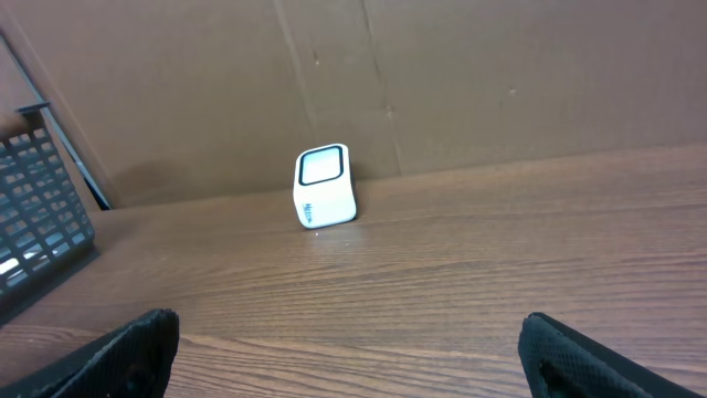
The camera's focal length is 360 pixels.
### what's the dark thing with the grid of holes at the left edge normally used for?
holding or storing things

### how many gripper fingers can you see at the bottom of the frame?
two

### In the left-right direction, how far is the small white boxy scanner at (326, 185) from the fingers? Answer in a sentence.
The sideways correction needed to align the end effector with the small white boxy scanner at (326, 185) is 3.9 cm left.

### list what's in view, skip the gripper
small white boxy device, dark basket with holes, wood-grain table, brown panel behind

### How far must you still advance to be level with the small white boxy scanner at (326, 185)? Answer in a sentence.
Ignoring sideways offset, the small white boxy scanner at (326, 185) is ahead of the fingertips along the approach axis by 42.1 cm.

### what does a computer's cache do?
keeps often-used data close for faster access

